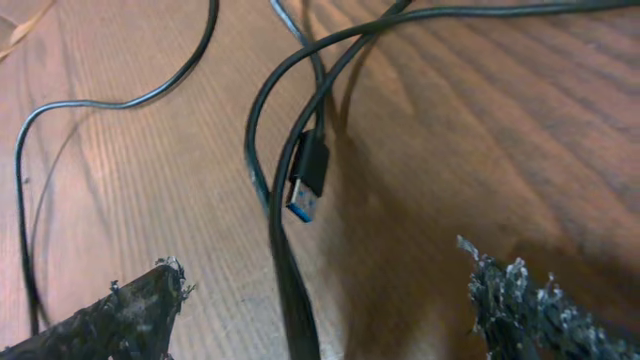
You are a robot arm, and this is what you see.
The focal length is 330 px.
How much higher or lower than the tool line is the black USB plug, as seen by the wrist camera, in cm? Use a full sentence. Aligning the fingers with the black USB plug, as seen in the wrist camera, takes a vertical move of 2.1cm up.
After going 6.1cm forward, am I still short of the black USB plug? Answer yes or no. No
How far do I need to slide sideways to line up with the black USB plug, in cm? Use a full sentence. To line the gripper up with the black USB plug, it needs to move 0.4cm left.
